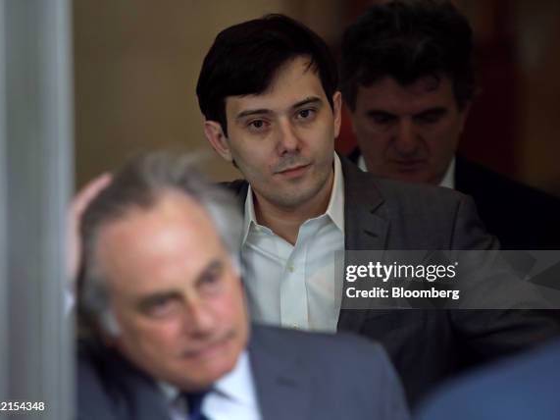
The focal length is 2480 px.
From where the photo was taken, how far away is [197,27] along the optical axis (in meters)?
5.58

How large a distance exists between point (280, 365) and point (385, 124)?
2.52 m

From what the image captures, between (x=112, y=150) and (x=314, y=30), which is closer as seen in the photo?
(x=112, y=150)

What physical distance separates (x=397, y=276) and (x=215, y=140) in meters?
0.57

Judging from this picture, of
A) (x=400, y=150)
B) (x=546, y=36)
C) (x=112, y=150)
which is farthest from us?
(x=546, y=36)

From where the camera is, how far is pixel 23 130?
3.80m

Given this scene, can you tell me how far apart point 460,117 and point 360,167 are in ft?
2.12

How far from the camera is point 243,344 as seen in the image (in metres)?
4.18

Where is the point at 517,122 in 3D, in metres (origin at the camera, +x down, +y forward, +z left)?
(-0.31, 8.77, -0.84)

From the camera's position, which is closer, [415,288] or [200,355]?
[200,355]

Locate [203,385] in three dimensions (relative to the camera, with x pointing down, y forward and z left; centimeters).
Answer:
(29, 409, 13)

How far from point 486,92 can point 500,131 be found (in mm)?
146

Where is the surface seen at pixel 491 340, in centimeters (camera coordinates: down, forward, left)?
(29, 555, -47)

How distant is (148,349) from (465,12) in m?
3.90

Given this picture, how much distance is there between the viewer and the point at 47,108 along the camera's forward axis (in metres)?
3.81

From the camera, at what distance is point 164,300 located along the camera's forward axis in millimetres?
3982

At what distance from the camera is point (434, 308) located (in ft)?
18.4

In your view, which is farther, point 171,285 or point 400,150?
point 400,150

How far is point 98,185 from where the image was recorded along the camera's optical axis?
4180 mm

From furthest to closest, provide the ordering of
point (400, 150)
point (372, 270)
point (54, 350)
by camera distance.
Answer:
point (400, 150), point (372, 270), point (54, 350)

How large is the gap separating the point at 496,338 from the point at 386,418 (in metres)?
1.22

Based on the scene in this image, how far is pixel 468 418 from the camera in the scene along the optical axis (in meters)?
3.02

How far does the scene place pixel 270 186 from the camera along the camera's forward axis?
5.51 metres
